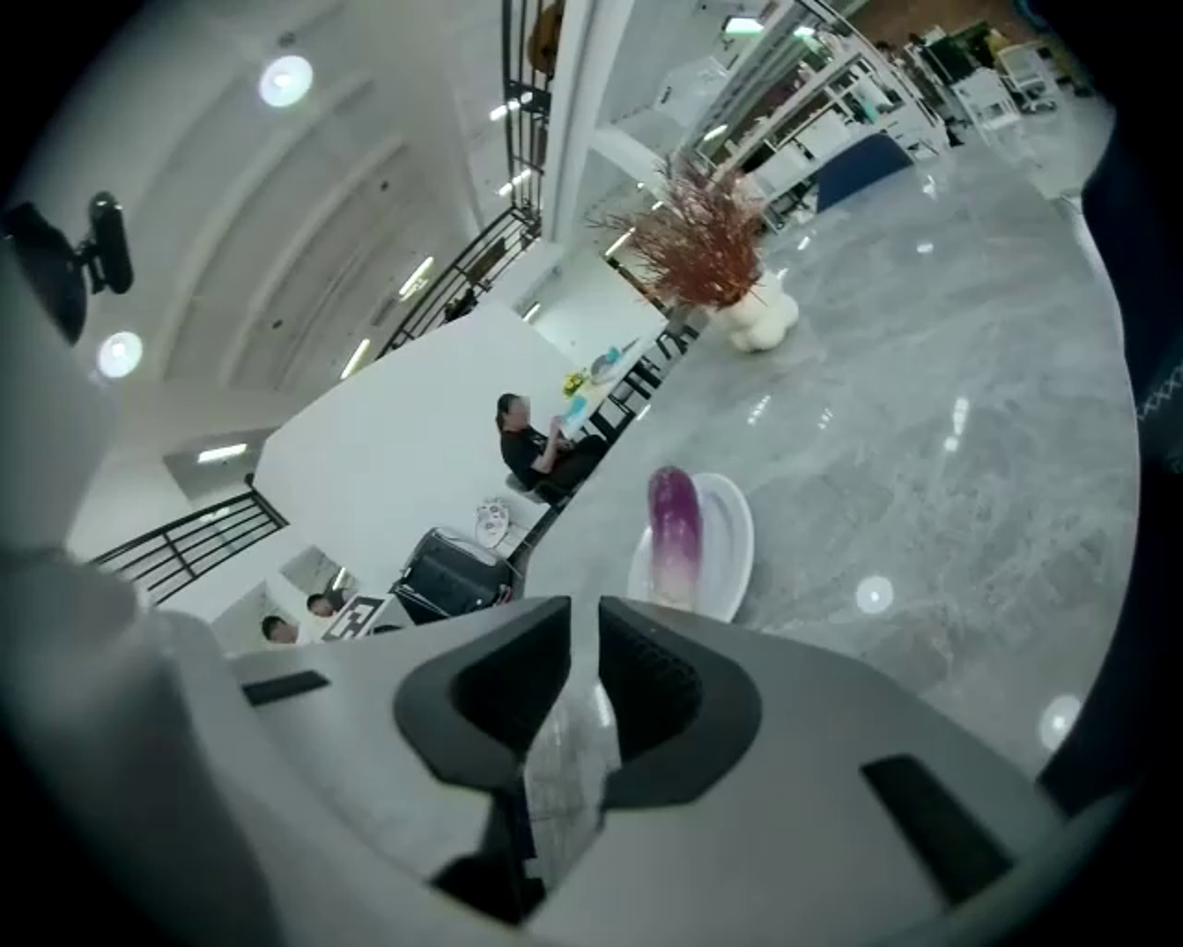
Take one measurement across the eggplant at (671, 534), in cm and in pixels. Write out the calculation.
Physical size ~ 4.2 cm
Edge pixels: (651, 534), (701, 534)
Apparent size = 701 - 651 = 50 px
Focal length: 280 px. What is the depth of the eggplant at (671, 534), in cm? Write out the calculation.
Depth = focal length * physical size / apparent size = 280 * 4.2 / 50 = 23.5 cm
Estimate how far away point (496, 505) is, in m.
2.947
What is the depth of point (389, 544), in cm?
294.3
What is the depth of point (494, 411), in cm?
297.1
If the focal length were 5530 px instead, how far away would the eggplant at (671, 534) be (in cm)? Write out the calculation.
Depth = focal length * physical size / apparent size = 5530 * 4.2 / 50 = 464.5 cm
